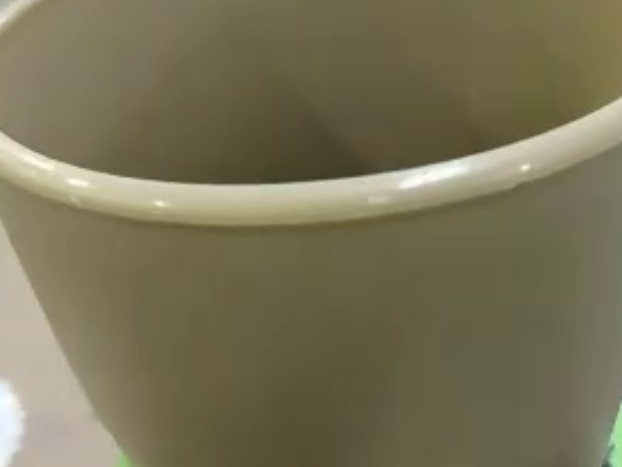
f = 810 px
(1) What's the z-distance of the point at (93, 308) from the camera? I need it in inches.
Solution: 2.6 inches
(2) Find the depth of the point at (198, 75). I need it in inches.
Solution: 4.5 inches
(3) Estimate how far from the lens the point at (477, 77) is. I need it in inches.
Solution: 4.6 inches
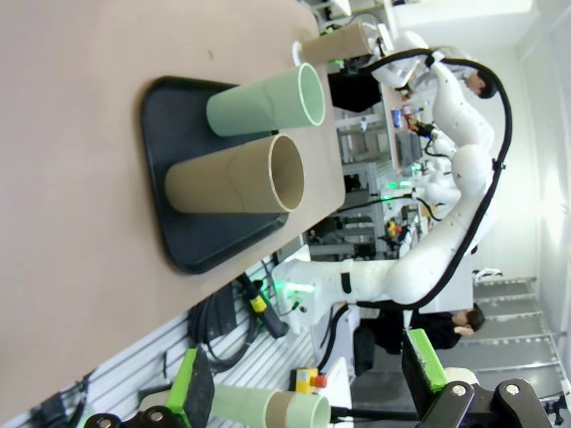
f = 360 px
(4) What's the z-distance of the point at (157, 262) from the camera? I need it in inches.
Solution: 16.6 inches
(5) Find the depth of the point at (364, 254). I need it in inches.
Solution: 100.0 inches
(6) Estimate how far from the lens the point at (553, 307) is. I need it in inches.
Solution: 134.7 inches
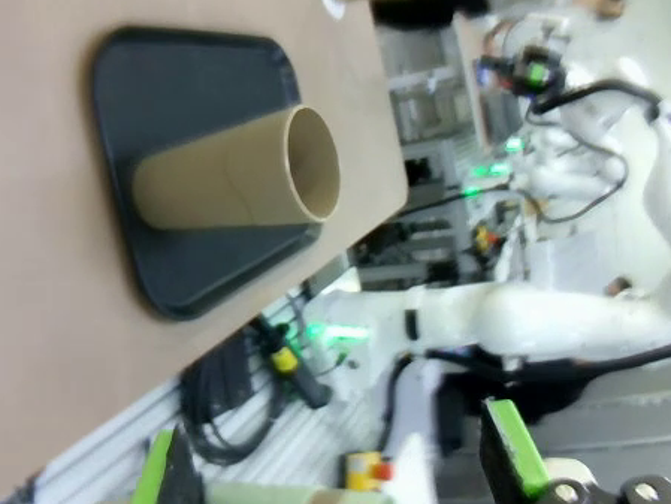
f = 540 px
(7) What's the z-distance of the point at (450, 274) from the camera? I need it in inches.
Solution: 96.2 inches
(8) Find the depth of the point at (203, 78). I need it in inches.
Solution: 20.7 inches
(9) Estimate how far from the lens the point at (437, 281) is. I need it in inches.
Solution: 98.4 inches
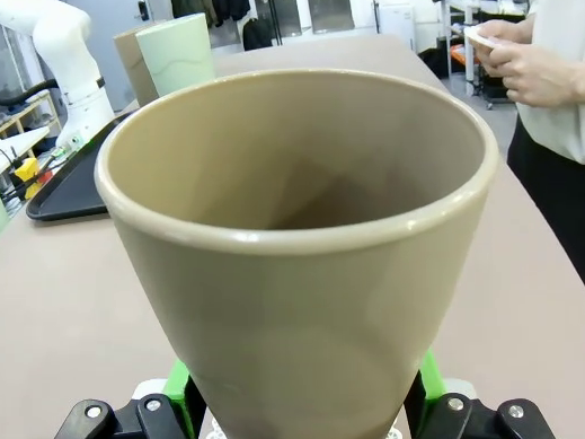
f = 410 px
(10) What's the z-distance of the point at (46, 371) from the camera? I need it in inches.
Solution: 9.4 inches
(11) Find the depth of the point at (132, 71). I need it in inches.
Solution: 21.8 inches
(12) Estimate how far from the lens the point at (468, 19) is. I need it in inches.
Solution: 100.2 inches
